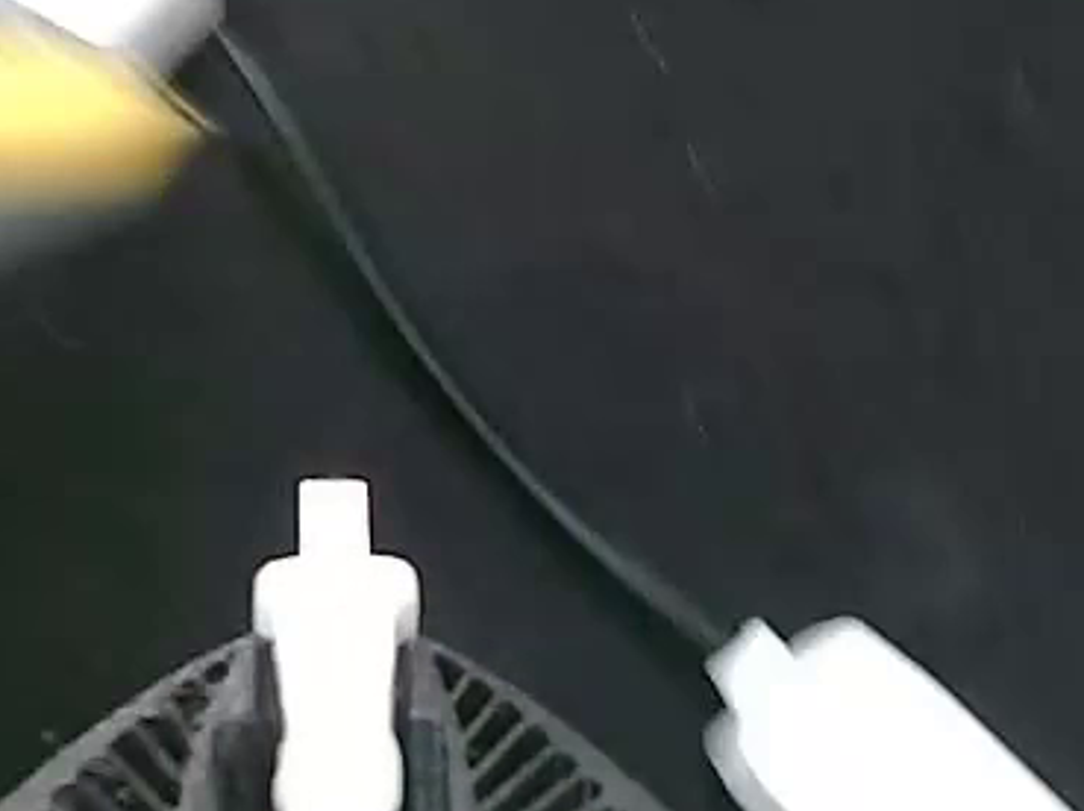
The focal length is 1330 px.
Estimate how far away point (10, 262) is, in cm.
21.1
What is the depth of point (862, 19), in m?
0.24
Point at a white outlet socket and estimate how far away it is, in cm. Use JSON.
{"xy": [909, 803], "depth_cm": 18.7}
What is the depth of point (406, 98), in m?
0.23
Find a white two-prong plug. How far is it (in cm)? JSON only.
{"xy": [336, 762], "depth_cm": 11.8}
